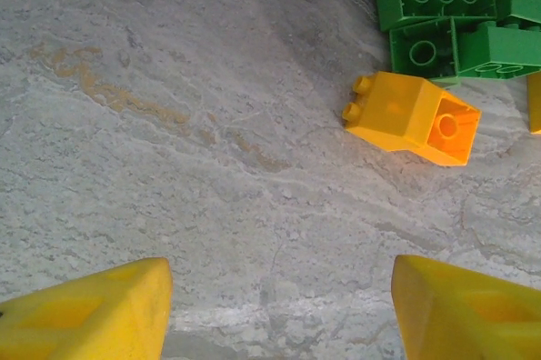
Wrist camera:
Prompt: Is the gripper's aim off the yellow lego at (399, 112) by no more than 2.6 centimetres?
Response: no

